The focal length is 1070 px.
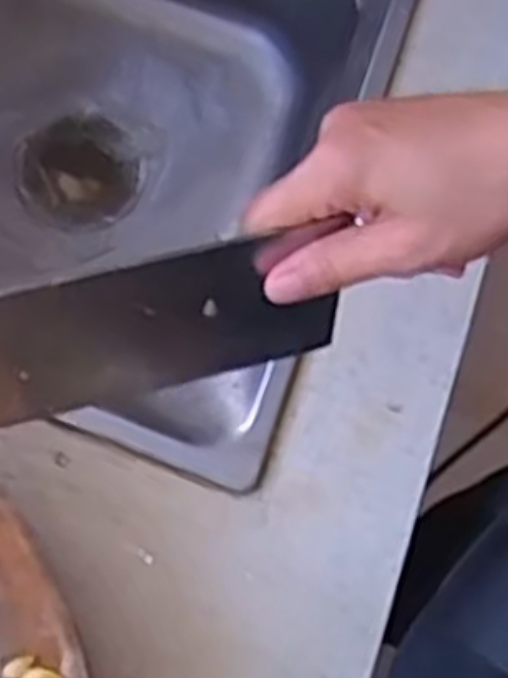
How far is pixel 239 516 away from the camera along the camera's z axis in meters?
0.65

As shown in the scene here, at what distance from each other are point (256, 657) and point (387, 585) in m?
0.09

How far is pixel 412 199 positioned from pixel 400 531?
317 millimetres

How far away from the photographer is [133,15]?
0.89 meters

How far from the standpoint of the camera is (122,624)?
0.63m

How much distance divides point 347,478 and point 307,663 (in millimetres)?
105

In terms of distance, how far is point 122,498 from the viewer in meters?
0.64

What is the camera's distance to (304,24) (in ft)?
2.76

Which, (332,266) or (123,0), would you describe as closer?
(332,266)

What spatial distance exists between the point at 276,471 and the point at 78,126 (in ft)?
1.30

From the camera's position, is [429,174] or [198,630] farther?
[198,630]

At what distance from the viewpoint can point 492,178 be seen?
1.227 ft

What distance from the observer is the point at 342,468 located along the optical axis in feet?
2.19

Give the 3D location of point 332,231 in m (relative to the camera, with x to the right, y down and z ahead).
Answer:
(0.030, -0.042, 0.417)

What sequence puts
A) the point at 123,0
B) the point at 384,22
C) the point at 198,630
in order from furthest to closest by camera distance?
1. the point at 123,0
2. the point at 384,22
3. the point at 198,630

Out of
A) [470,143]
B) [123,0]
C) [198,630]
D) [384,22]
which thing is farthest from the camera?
[123,0]

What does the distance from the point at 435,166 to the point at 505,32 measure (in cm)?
38.3

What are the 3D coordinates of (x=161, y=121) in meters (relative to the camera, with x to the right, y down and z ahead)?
(-0.076, -0.183, 0.883)

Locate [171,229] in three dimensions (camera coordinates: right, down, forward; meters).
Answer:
(-0.068, -0.091, 0.886)

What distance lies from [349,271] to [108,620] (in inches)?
12.27

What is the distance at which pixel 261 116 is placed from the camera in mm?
891

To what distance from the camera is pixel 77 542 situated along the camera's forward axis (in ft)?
2.07

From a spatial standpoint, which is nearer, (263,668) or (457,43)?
(263,668)
